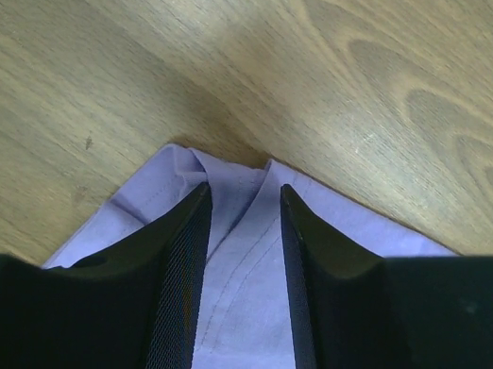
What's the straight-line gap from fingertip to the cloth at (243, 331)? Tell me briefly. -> About 8.5 cm from the cloth.
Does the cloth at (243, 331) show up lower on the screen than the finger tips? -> Yes.
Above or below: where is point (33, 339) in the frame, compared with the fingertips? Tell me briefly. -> In the frame, point (33, 339) is below the fingertips.
